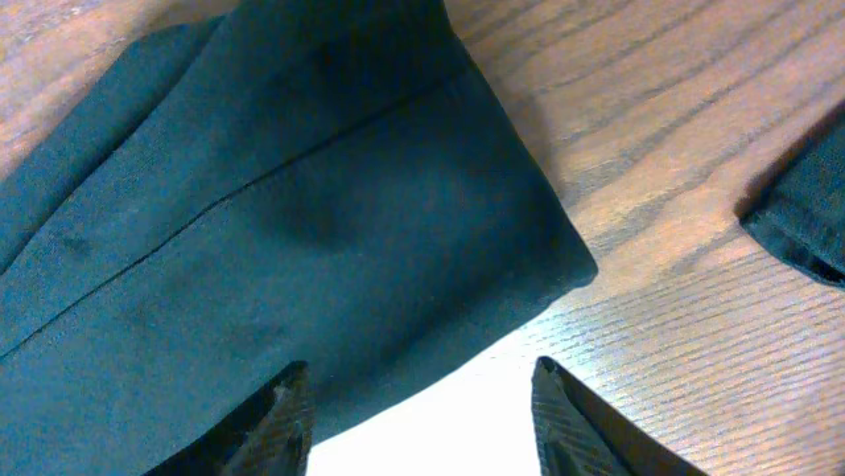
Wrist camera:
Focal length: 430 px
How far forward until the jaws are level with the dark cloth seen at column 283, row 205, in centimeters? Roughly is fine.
6 cm.
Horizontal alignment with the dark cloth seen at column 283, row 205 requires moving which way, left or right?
Left.
